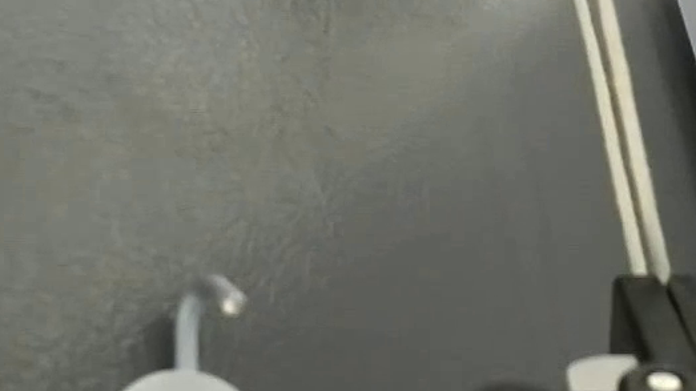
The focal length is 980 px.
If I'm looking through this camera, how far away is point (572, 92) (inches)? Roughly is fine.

approximately 13 inches

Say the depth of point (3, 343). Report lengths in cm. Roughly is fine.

approximately 16 centimeters

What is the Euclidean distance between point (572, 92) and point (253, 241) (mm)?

approximately 169 millimeters

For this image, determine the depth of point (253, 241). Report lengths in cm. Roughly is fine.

approximately 21 centimeters

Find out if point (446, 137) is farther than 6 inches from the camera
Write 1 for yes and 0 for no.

1

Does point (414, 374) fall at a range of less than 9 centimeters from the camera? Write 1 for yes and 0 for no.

0

